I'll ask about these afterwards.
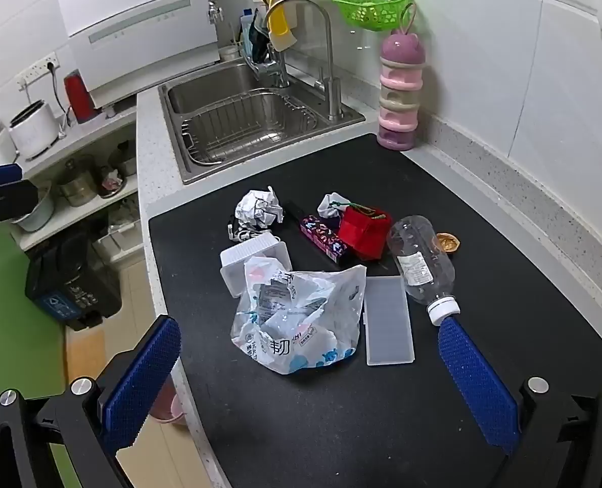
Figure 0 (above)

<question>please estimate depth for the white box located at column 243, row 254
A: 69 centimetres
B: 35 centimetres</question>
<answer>B</answer>
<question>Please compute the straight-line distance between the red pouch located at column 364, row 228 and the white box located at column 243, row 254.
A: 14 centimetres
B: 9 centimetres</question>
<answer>A</answer>
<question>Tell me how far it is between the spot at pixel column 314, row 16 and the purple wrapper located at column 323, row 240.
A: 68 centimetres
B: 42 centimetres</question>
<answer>A</answer>
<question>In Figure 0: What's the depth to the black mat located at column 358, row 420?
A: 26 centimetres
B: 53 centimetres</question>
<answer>A</answer>
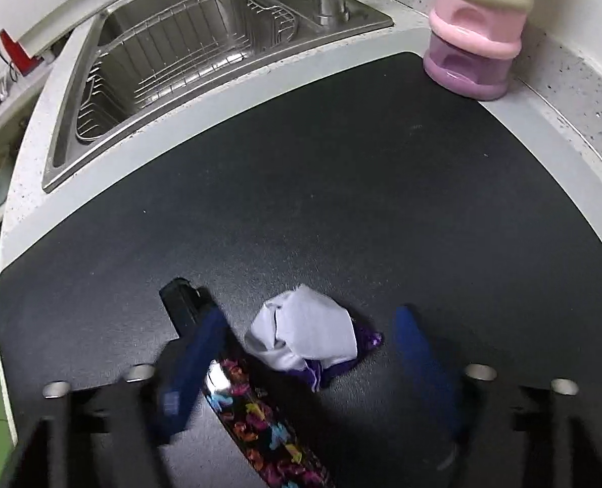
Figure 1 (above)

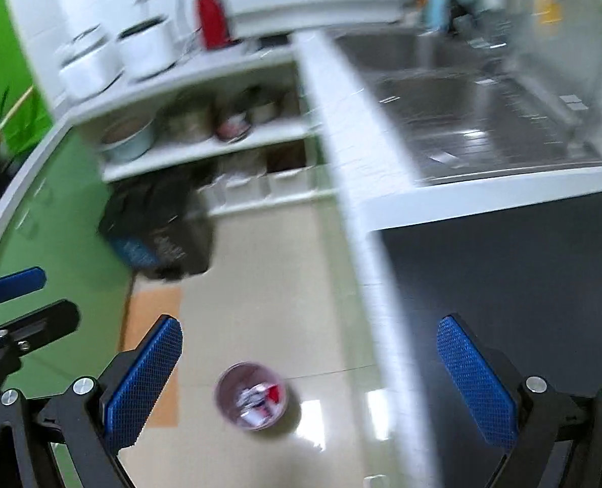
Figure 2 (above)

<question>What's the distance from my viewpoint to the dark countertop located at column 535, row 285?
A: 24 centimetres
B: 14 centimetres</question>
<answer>A</answer>
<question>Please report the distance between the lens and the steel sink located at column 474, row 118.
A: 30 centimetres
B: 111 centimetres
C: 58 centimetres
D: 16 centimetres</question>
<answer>C</answer>
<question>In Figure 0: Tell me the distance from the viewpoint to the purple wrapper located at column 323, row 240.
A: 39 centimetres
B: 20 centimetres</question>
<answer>A</answer>
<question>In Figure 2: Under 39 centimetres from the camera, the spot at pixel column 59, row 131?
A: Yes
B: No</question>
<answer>B</answer>
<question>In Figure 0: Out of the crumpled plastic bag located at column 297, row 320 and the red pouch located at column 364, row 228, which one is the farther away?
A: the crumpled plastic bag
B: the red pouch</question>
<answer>B</answer>
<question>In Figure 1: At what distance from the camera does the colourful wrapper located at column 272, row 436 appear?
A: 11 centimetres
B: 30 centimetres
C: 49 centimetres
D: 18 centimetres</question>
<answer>A</answer>
